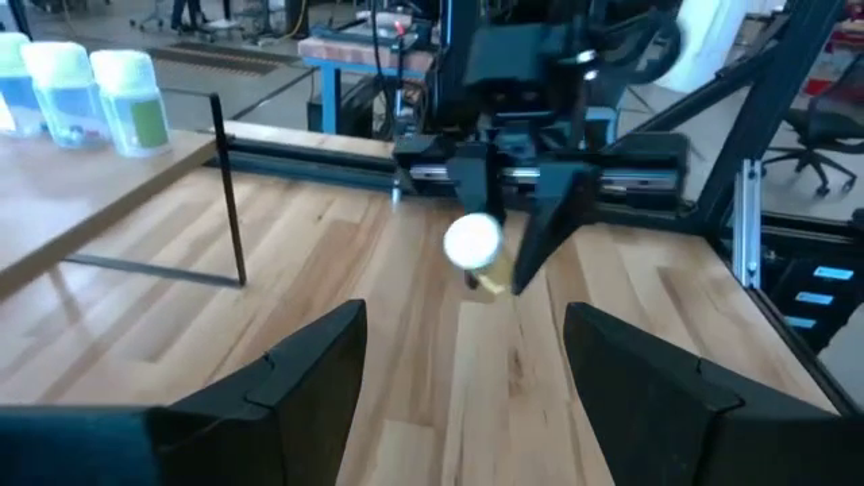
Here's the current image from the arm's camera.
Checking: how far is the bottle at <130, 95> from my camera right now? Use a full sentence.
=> In camera coordinates, the bottle at <130, 95> has a depth of 0.274 meters.
